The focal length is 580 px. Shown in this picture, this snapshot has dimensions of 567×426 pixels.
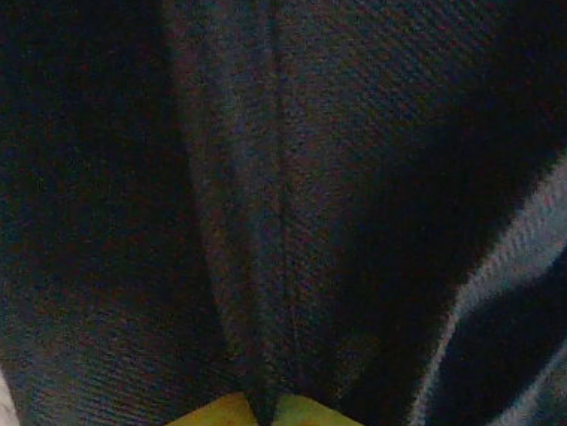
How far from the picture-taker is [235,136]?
8.2 centimetres

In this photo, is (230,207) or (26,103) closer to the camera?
(230,207)

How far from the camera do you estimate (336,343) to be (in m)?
0.10

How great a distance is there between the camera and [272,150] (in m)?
0.09

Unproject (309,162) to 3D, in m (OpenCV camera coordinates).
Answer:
(0.004, -0.008, 0.091)

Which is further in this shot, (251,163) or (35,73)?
(35,73)

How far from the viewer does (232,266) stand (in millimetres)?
86

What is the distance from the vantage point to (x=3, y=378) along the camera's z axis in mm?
131

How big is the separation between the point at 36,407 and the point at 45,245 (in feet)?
0.12

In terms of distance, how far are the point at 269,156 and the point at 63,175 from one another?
0.154ft

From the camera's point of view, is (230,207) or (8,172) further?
(8,172)

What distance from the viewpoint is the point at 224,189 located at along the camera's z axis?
8.3 cm

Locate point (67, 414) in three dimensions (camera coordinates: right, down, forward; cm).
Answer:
(-4.5, 4.2, 12.0)

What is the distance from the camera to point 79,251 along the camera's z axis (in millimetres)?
112

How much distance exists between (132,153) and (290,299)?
0.136 ft

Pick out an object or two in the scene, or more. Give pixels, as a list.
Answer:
- strap [557, 292]

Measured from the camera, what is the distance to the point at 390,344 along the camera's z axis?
0.11m

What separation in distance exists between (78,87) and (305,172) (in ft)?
0.16
